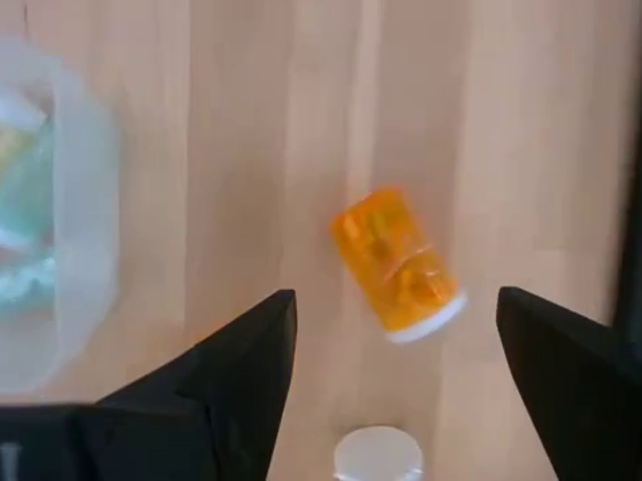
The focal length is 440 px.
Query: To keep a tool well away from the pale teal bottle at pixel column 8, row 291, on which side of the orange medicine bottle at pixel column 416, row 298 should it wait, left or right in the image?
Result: right
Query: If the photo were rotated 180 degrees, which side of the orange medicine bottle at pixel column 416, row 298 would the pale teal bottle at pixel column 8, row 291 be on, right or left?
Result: right
